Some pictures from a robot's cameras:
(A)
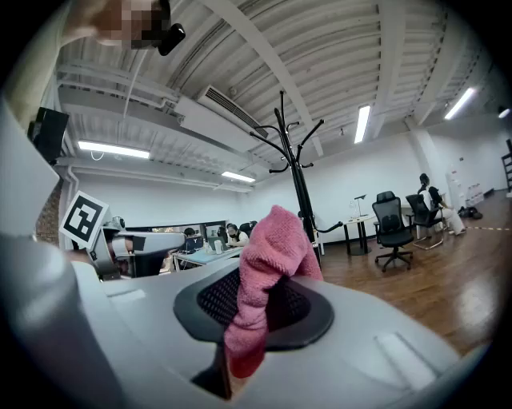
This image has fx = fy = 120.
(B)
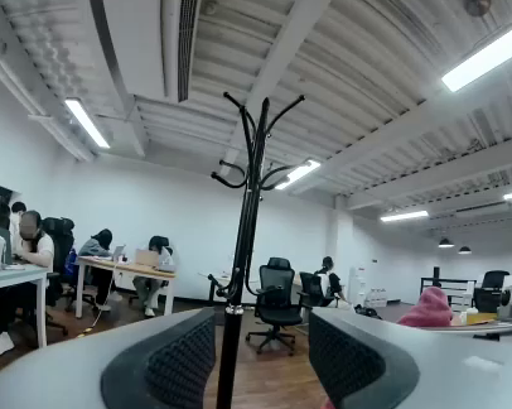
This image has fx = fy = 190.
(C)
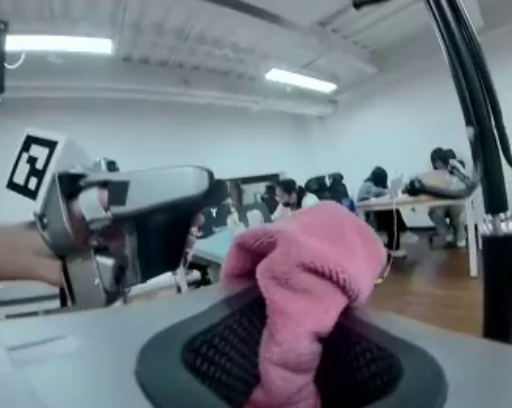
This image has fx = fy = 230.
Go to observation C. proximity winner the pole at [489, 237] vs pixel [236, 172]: The pole at [489, 237].
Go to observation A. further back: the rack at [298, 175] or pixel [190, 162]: Pixel [190, 162].
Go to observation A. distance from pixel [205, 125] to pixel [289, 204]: 10 feet.
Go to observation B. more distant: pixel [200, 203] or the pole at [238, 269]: Pixel [200, 203].
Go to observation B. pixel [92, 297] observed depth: 6 feet.
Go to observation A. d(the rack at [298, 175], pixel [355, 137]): 8 feet.
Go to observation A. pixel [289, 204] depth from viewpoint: 12 feet.
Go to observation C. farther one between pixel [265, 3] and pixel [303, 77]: Pixel [303, 77].
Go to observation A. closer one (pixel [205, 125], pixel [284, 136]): Pixel [284, 136].
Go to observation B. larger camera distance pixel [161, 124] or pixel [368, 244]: Pixel [368, 244].
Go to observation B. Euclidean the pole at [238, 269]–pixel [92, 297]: 9 feet.
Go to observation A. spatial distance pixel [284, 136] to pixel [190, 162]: 10 feet.
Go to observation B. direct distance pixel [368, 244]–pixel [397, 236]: 4 feet.
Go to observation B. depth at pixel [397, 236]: 16 feet.
